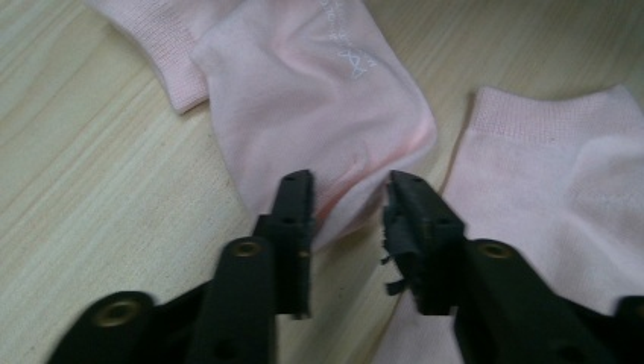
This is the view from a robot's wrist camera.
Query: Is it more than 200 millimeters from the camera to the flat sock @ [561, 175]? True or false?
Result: False
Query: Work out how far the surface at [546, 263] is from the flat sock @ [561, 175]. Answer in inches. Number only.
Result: 1.3
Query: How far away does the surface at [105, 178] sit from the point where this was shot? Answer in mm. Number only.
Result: 122
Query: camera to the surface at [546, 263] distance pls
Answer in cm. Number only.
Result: 11.5
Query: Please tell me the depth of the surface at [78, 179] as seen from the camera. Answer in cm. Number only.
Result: 12.1
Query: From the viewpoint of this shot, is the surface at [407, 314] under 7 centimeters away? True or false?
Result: False
